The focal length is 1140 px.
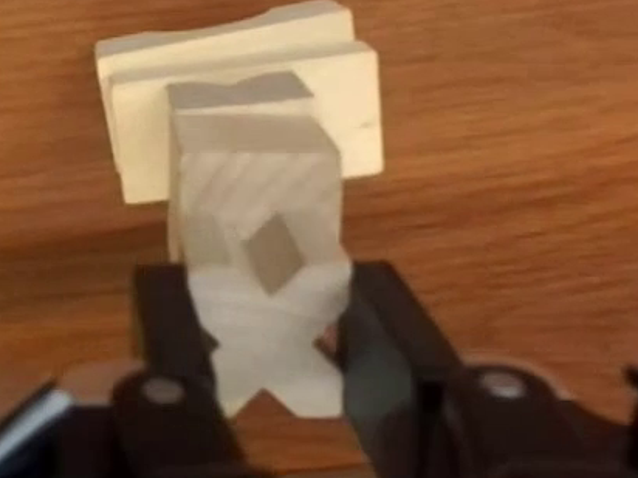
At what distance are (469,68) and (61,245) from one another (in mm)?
118

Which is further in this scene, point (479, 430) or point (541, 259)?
point (541, 259)

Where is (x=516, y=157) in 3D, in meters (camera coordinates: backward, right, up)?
(-0.321, 0.051, 0.022)

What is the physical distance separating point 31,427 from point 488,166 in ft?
0.730

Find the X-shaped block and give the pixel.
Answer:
(281,356)

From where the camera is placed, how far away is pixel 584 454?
12.2 cm

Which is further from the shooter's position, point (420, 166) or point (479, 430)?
point (420, 166)

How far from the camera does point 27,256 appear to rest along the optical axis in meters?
0.305

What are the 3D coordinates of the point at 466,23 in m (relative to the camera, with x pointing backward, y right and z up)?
(-0.306, 0.037, 0.056)

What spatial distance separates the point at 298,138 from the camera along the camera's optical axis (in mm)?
200

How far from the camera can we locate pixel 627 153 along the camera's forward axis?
0.326 m

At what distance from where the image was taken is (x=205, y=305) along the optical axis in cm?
15.8

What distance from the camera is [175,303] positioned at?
15.2cm

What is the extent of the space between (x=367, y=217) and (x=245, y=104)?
101 millimetres

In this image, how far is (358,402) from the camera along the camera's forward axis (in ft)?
0.467

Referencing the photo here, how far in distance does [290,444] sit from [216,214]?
0.244 ft

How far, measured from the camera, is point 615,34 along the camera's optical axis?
31.4cm
